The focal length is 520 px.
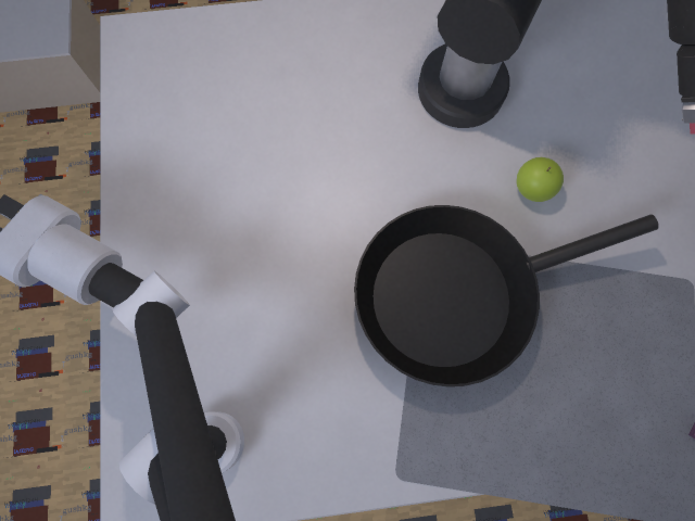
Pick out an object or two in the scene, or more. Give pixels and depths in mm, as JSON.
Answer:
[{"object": "pan", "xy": [458, 291], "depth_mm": 718}]

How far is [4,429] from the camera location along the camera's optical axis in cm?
143.6

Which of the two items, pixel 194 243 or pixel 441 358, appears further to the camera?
pixel 194 243

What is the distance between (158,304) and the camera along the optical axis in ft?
1.90

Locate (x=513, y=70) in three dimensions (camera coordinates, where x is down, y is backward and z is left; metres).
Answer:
(-0.298, -0.819, -0.259)

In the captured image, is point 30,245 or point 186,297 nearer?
point 30,245

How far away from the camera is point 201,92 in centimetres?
80.4

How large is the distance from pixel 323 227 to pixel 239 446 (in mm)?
311

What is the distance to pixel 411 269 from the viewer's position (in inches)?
28.59

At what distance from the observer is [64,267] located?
23.01 inches

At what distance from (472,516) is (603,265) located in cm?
93.4

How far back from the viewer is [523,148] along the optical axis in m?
0.78

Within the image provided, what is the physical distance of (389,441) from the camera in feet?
2.20

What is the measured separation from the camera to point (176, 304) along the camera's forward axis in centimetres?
59.4

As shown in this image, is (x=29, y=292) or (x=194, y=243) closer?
(x=194, y=243)

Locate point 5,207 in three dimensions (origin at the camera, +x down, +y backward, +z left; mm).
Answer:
(-63, -628, 410)

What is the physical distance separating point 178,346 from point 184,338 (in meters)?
0.18

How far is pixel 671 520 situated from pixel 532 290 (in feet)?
1.07
